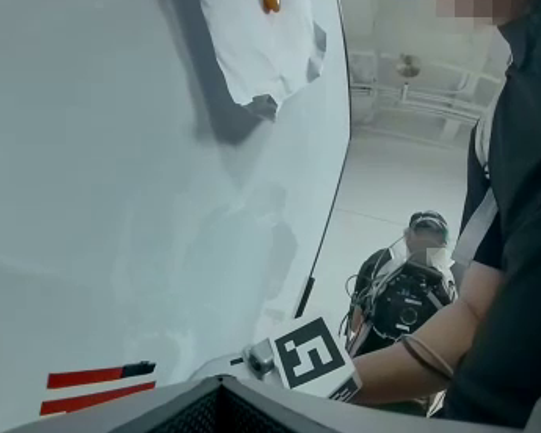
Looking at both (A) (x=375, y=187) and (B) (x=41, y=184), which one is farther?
(A) (x=375, y=187)

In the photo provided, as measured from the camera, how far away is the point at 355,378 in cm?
18.1

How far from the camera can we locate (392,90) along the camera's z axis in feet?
6.950

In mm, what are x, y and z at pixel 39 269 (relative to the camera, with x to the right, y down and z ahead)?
(-141, 28, 100)

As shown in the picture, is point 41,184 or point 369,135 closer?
point 41,184

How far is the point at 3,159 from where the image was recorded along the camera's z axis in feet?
0.253

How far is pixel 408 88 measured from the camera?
2035 millimetres

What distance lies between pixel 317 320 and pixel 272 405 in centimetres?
15.2

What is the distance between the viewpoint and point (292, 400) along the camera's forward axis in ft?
0.250

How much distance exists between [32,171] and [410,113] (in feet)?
9.438

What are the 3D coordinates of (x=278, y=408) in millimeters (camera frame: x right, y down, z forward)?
(6, 69, 70)

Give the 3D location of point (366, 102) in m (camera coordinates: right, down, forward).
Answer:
(0.994, -1.160, 2.372)

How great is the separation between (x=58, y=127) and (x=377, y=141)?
298.4 cm

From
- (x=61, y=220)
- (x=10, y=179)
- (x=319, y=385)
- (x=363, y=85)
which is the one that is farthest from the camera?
(x=363, y=85)

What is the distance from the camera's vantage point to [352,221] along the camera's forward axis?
2389 mm

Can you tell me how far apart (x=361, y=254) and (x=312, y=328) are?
7.170ft

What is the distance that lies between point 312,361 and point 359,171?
2.643m

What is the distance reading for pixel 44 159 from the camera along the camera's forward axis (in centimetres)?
9.9

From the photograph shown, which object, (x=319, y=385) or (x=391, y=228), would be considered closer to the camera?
(x=319, y=385)

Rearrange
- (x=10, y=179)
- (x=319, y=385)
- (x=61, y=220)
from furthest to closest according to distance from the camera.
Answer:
(x=319, y=385) → (x=61, y=220) → (x=10, y=179)

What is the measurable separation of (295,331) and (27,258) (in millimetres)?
229

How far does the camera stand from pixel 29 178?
92mm

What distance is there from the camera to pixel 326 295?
2161mm
